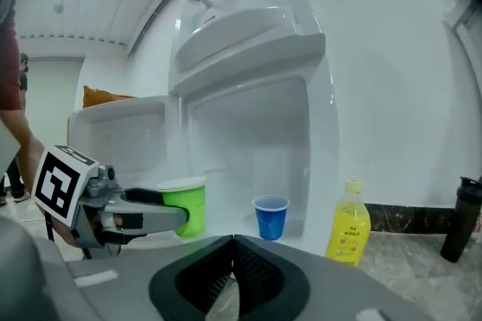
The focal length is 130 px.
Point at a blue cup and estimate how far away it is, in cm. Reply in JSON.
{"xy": [274, 224], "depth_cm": 24.3}
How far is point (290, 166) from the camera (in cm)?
32.7
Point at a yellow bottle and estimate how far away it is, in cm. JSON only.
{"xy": [352, 223], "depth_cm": 18.0}
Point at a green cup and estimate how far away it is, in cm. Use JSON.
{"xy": [187, 193], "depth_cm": 16.7}
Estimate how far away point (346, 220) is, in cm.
18.8
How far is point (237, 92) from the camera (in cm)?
22.6
